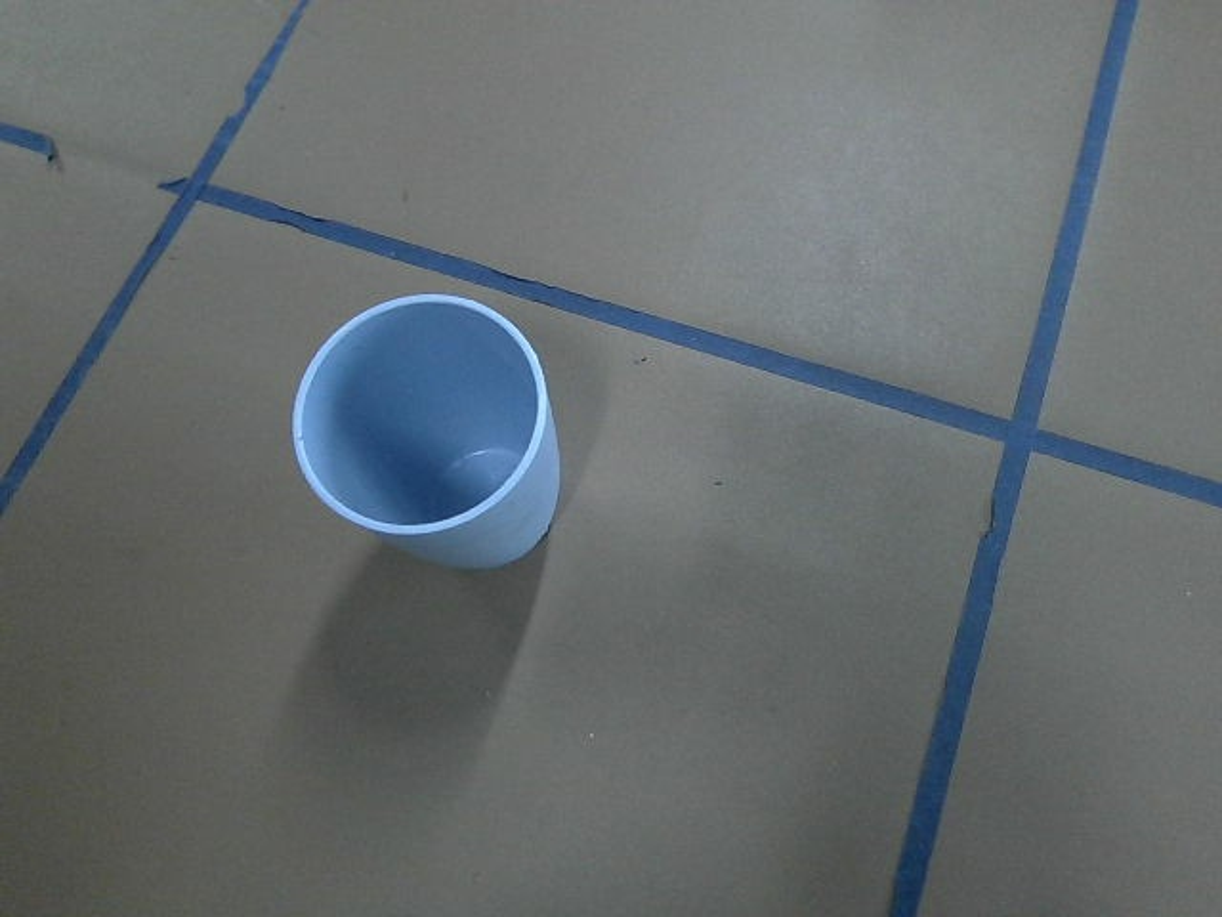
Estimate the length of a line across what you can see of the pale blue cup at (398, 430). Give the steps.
Actual size ≈ 8.1 cm
Edge pixels: (294, 430), (554, 430)
Apparent size = 554 − 294 = 260 px
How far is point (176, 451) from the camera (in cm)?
38.5
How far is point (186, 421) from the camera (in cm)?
39.0
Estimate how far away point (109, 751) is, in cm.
34.4
